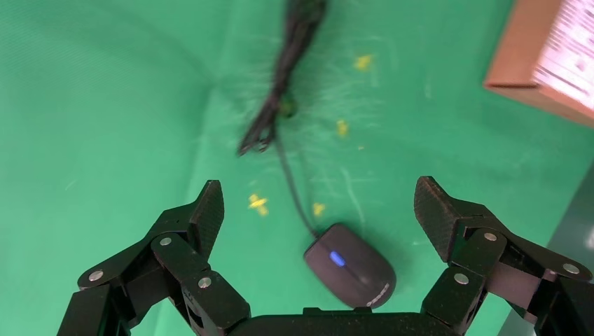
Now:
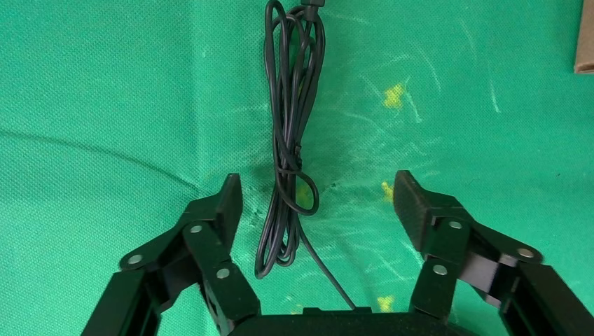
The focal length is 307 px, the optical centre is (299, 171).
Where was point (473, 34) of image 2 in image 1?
[425, 38]
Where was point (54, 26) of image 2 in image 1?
out of view
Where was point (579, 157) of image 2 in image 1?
[473, 147]
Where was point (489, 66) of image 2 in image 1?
[430, 63]
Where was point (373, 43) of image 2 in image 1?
[358, 21]
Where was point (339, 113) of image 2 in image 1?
[323, 61]
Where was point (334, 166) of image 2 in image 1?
[310, 97]
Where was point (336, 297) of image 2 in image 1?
[287, 191]
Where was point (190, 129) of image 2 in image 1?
[222, 39]
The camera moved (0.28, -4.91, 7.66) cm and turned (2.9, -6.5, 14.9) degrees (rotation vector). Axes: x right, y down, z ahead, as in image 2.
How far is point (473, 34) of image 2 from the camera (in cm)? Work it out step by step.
Same point in image 1: (425, 38)
Lens distortion: small
Without the rotation = (425, 38) rotated by (-2.9, 6.5, -14.9) degrees = (425, 17)
Parallax in x = 425 - 473 = -48 px
Pixels from centre = 425 - 299 = 126 px
Depth = (focal length × move right - pixels from centre × move ahead) / parallax = (307 × 0.28 - 126 × 7.66) / (-48) = (85.96 - 965.16) / (-48) = -879.2 / (-48) = 18.3 cm
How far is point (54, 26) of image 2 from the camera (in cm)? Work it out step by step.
Same point in image 1: out of view, so can't triangulate
Depth ≈ 13.4 cm
